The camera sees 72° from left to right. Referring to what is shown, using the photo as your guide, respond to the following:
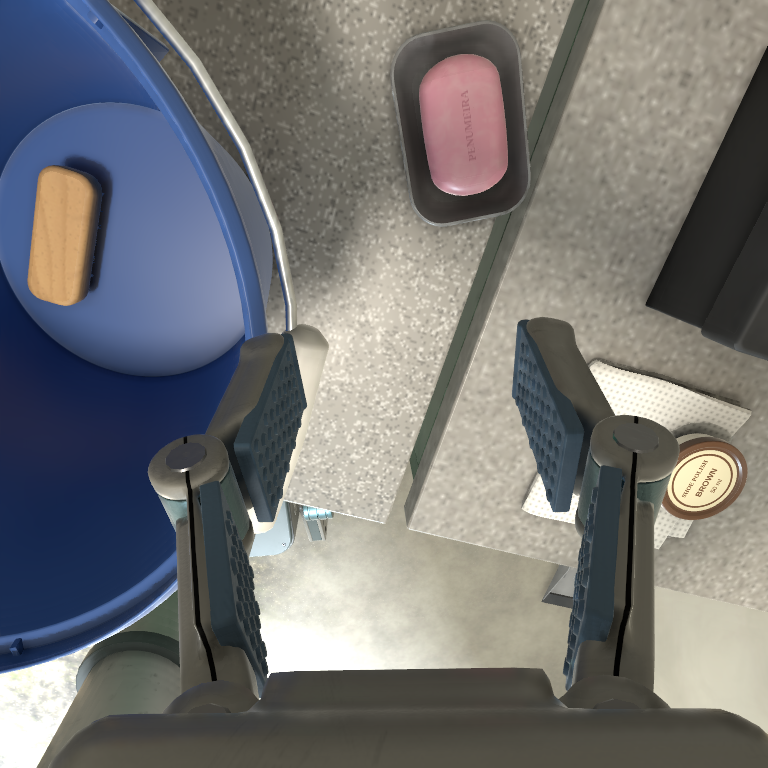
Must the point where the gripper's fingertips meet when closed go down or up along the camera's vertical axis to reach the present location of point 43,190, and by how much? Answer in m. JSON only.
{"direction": "up", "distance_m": 0.131}

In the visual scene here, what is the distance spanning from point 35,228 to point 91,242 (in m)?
0.034

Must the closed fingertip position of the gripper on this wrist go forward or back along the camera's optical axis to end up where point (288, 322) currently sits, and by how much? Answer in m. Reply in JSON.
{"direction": "forward", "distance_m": 0.054}

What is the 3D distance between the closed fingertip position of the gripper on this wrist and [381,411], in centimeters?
33.0

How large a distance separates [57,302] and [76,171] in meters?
0.093

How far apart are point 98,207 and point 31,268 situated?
64 millimetres

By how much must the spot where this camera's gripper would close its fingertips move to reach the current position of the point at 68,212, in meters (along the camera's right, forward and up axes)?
(-0.221, 0.225, 0.118)

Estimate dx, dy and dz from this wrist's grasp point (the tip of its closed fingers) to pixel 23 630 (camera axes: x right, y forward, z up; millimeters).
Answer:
(-156, 84, -101)

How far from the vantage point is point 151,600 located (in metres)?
0.208

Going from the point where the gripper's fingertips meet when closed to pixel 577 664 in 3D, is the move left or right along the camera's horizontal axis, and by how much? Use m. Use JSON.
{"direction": "right", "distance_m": 0.022}

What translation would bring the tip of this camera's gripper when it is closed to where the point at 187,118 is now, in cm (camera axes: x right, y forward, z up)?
(-6.0, 1.0, 7.5)

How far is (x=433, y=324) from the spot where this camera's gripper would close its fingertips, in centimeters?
31.1

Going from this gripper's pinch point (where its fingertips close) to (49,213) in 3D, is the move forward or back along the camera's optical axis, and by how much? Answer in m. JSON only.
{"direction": "forward", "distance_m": 0.225}

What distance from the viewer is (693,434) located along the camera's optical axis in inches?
18.22

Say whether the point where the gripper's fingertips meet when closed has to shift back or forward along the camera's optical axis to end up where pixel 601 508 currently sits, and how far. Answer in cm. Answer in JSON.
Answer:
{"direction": "back", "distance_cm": 5.0}

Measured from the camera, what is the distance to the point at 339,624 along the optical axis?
5.434ft

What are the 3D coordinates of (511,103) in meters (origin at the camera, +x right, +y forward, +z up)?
(0.090, 0.373, 0.198)

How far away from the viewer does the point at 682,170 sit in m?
0.408

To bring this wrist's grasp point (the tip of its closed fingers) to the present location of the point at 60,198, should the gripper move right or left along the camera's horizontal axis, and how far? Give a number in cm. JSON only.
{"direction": "left", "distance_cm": 22.5}

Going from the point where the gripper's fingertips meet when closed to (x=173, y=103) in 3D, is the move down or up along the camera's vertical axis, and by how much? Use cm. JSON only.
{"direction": "up", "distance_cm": 7.8}
